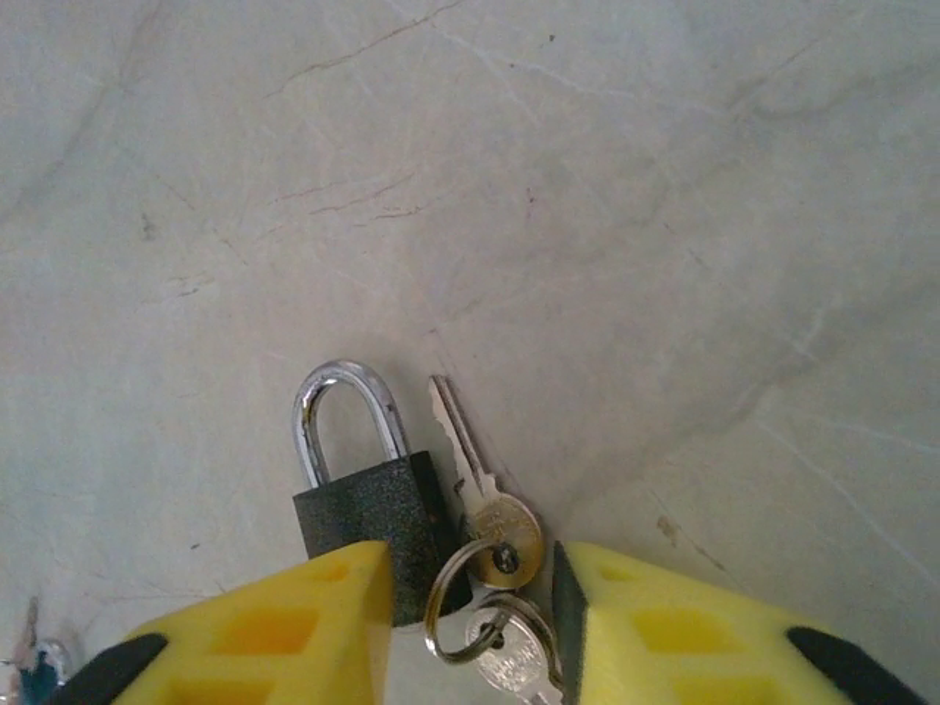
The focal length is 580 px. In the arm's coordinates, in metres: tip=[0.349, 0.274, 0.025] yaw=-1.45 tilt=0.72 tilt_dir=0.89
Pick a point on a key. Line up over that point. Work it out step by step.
Key: pixel (494, 514)
Where the gripper would land: (496, 558)
Error right in the image ≈ -0.001 m
Error up in the image ≈ 0.007 m
Image right, in the arm's axes = (cos(yaw), sin(yaw)) = (cos(-1.45), sin(-1.45)) = (0.121, -0.993)
Image up, in the arm's axes = (-sin(yaw), cos(yaw)) = (0.993, 0.121)
Move = error right · image right + error up · image up = -0.001 · (0.121, -0.993) + 0.007 · (0.993, 0.121) = (0.007, 0.002) m
Target = tip + move = (0.349, 0.274) + (0.007, 0.002) = (0.356, 0.276) m
Length of the move = √(0.007² + 0.002²) = 0.007 m
Lined up to begin with (within 0.02 m)? 0.007 < 0.02, so yes
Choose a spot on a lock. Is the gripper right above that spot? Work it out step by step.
Lock: pixel (389, 503)
Where the gripper would land: (496, 558)
Error right in the image ≈ -0.017 m
Error up in the image ≈ 0.010 m
Image right, in the arm's axes = (cos(yaw), sin(yaw)) = (cos(-1.45), sin(-1.45)) = (0.121, -0.993)
Image up, in the arm's axes = (-sin(yaw), cos(yaw)) = (0.993, 0.121)
Move = error right · image right + error up · image up = -0.017 · (0.121, -0.993) + 0.010 · (0.993, 0.121) = (0.008, 0.018) m
Target = tip + move = (0.349, 0.274) + (0.008, 0.018) = (0.357, 0.292) m
Length of the move = √(0.008² + 0.018²) = 0.01970 m
Lined up (within 0.02 m)? 0.01970 < 0.02, so yes
